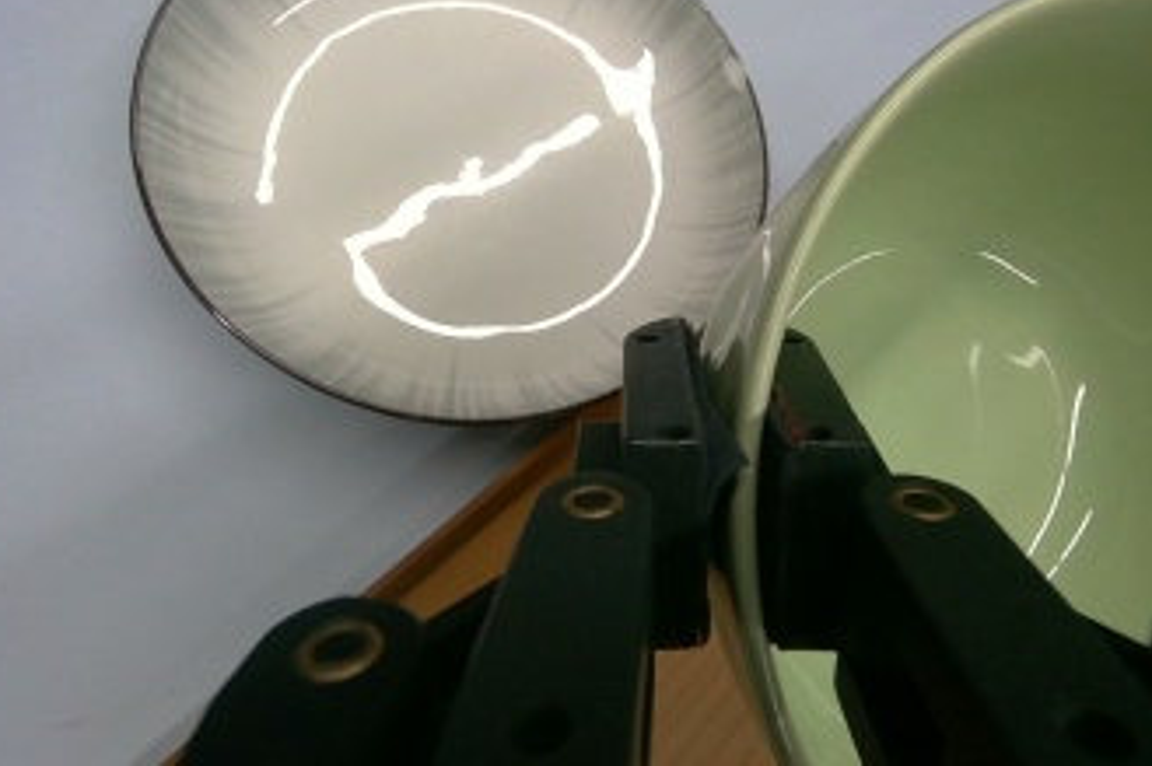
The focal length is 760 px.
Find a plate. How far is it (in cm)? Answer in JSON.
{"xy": [449, 145], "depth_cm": 24.7}
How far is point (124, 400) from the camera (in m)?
0.21
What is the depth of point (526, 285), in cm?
23.9
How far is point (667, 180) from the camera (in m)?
0.26
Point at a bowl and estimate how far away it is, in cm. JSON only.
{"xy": [1066, 253], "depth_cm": 16.7}
